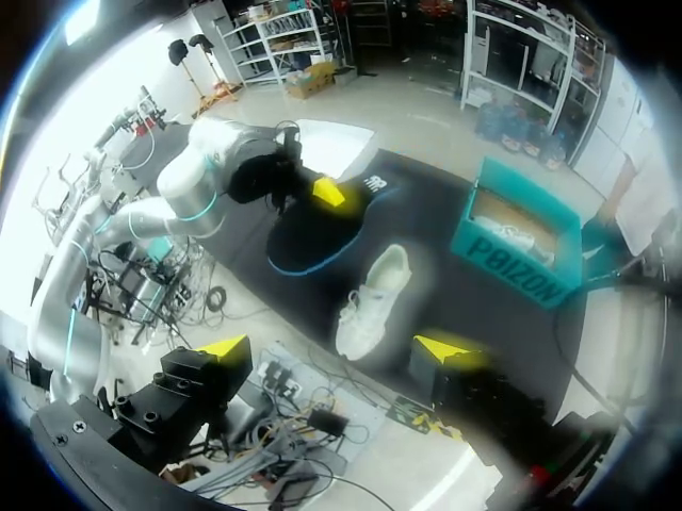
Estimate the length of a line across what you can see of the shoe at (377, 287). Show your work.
True size ≈ 27.8 cm
Endpoints: (347, 357), (397, 245)
Size in the image = √((397 − 347)² + (357 − 245)²) = 123 px
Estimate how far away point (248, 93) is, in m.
3.452
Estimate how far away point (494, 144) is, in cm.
173.1
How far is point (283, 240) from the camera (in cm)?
22.6
